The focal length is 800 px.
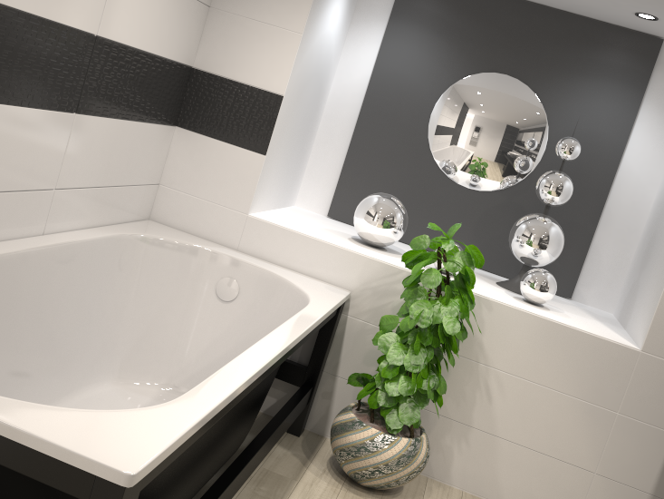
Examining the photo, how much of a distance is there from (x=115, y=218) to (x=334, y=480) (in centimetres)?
141

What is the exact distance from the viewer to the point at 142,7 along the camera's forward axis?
2997mm

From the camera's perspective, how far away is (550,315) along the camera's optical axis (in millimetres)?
3509

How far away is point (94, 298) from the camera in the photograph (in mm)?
3185

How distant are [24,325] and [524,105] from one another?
266 cm

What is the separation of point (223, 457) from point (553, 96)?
8.19ft

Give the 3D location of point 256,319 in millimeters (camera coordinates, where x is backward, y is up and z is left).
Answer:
(-3466, -301, 324)

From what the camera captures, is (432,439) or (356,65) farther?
(356,65)

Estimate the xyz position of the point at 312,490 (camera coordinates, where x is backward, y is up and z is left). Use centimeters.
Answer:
(-313, -93, 7)

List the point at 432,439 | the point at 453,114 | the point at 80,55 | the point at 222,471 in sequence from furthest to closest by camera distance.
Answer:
the point at 453,114 > the point at 432,439 > the point at 222,471 > the point at 80,55

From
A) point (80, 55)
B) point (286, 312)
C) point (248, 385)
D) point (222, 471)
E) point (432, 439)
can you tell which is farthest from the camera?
point (432, 439)

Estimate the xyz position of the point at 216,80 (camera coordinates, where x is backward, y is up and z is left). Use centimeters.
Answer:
(-361, 77, 53)

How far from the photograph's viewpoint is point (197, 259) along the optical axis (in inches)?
139

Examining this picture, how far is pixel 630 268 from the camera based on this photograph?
412 cm

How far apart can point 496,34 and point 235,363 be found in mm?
2656

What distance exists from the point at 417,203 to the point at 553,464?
1.51 meters

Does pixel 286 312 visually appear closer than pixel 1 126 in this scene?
No

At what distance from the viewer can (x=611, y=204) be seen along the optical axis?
162 inches

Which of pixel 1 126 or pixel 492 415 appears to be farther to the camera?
pixel 492 415

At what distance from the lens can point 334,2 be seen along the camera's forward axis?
3842 mm

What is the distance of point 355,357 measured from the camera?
361cm

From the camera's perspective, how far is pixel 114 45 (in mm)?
2894

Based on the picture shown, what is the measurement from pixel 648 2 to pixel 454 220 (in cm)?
144
